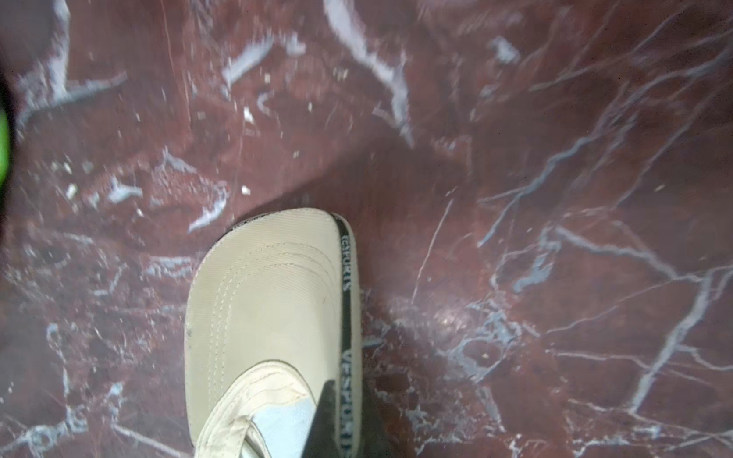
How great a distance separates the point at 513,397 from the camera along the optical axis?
185mm

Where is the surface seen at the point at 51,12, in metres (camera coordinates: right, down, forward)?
(-0.189, -0.121, 0.160)

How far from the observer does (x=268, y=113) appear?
163 millimetres

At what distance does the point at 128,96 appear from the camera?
0.547 ft

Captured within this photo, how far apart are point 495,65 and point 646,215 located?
4.10 inches

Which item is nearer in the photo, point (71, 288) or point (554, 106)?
point (554, 106)

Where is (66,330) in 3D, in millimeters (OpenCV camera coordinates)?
(-224, 71, 203)

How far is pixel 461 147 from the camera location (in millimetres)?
160

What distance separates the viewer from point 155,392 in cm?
20.7

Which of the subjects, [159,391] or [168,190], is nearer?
[168,190]

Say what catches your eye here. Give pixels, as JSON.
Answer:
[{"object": "beige cap", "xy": [266, 287]}]

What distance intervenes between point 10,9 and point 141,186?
0.125 m

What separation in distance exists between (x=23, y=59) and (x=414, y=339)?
0.959 feet

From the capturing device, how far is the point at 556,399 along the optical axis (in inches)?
7.22

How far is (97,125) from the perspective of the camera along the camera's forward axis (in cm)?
17.1

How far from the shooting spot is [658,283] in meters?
0.167

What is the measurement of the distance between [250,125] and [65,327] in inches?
8.00

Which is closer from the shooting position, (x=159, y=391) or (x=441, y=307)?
(x=441, y=307)
